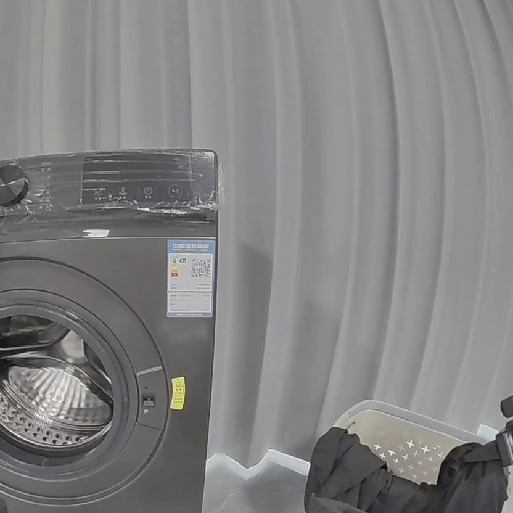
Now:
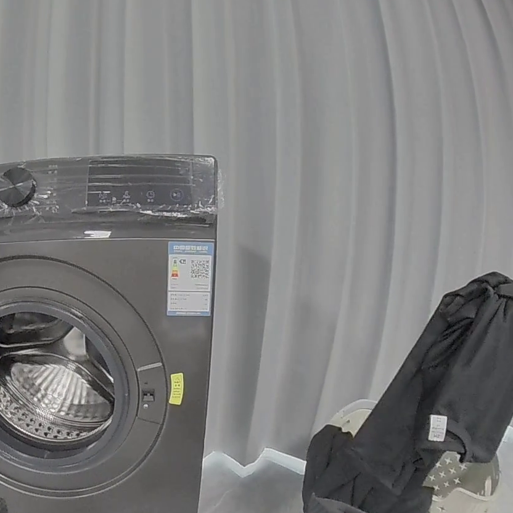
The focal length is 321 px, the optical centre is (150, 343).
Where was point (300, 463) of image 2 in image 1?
[304, 464]
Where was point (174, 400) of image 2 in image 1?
[176, 405]
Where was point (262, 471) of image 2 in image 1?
[266, 473]
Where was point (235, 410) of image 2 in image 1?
[238, 412]
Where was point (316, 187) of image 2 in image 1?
[318, 183]
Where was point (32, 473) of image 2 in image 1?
[30, 481]
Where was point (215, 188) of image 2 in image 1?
[216, 184]
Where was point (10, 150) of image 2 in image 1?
[4, 148]
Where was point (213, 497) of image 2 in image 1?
[216, 501]
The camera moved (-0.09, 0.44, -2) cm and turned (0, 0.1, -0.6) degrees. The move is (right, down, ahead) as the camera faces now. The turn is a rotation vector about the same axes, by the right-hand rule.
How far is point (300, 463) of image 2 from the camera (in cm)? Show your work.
Match in image 1: (304, 464)
Lens distortion: too large to triangulate
Estimated depth ≈ 103.5 cm
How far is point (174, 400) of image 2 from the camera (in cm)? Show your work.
Match in image 1: (176, 405)
Lens distortion: small
With the camera's turn undone = (176, 405) rotated by (0, -0.1, 0.6) degrees = (175, 405)
Parallax in y = 405 − 400 = 5 px, too small to triangulate
Estimated depth ≈ 52.9 cm
